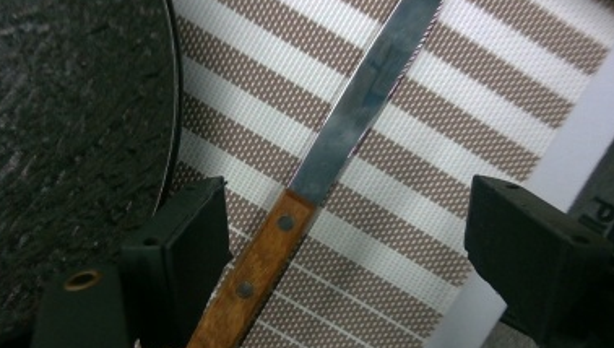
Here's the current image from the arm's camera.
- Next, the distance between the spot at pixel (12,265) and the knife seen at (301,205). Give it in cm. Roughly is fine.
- Approximately 10 cm
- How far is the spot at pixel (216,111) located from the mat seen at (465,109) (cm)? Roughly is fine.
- Approximately 9 cm
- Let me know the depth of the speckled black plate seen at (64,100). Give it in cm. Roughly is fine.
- Approximately 12 cm
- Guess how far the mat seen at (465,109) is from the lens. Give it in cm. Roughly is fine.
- Approximately 12 cm
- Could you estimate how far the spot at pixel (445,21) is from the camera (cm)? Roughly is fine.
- Approximately 12 cm
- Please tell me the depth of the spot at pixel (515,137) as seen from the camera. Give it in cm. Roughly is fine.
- Approximately 12 cm
